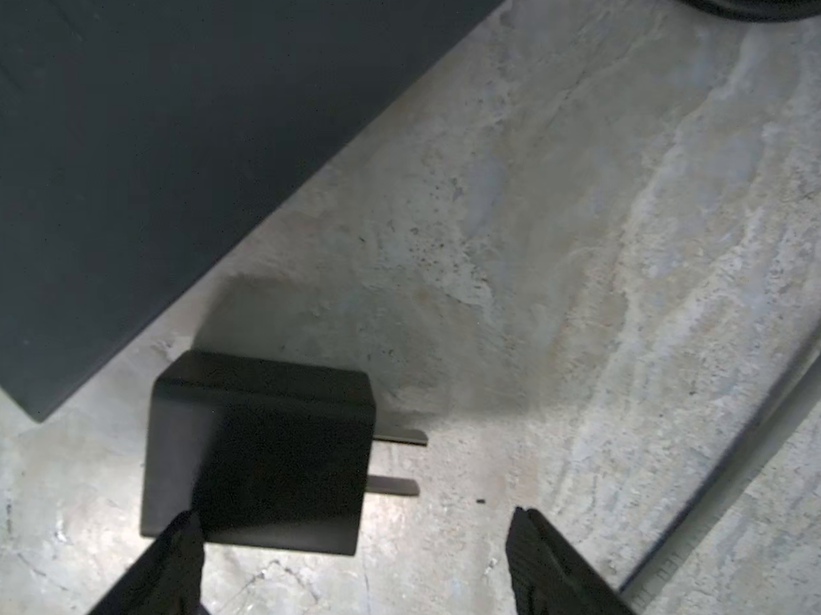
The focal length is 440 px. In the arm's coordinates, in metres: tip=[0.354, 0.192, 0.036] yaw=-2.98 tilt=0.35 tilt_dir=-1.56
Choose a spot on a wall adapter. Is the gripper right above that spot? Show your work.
Wall adapter: at (257, 453)
Spot straight below the gripper: (349, 511)
Offset right in the image ≈ -0.021 m
Offset up in the image ≈ 0.014 m
Image right, in the arm's axes = (cos(yaw), sin(yaw)) = (cos(-2.98), sin(-2.98)) = (-0.987, -0.161)
Image up, in the arm's axes = (-sin(yaw), cos(yaw)) = (0.161, -0.987)
Move = offset right * image right + offset up * image up = -0.021 * (-0.987, -0.161) + 0.014 * (0.161, -0.987) = (0.023, -0.010) m
Goal = tip + move = (0.354, 0.192) + (0.023, -0.010) = (0.377, 0.182) m
Length of the move = sqrt(0.023^2 + (-0.010)^2) = 0.025 m
Lined up (within 0.02 m)? 0.025 >= 0.02, so no
